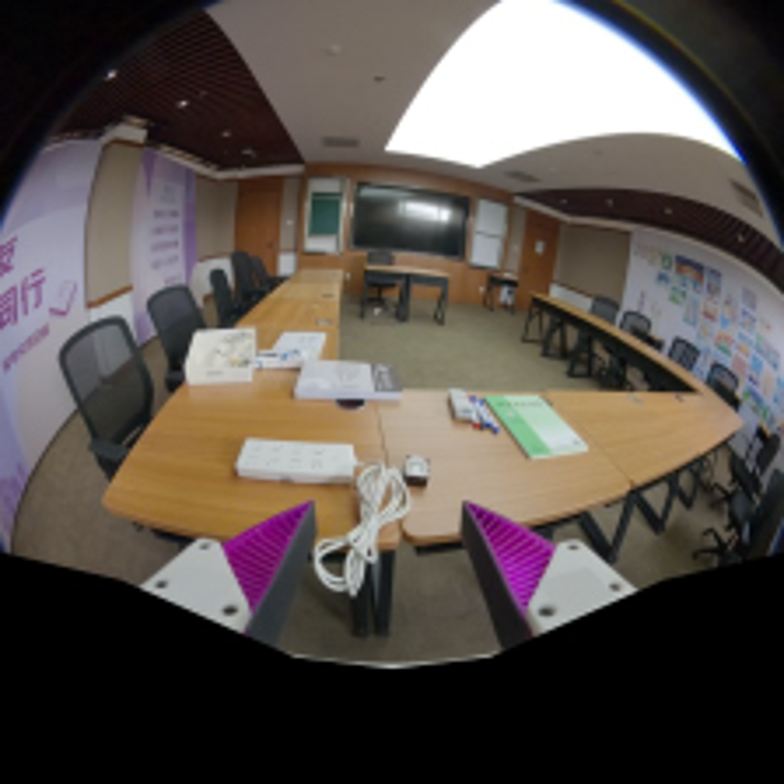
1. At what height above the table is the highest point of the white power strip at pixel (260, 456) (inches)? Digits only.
1.1
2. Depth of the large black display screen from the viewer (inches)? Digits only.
208.3
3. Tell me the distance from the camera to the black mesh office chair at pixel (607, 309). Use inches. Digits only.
148.3
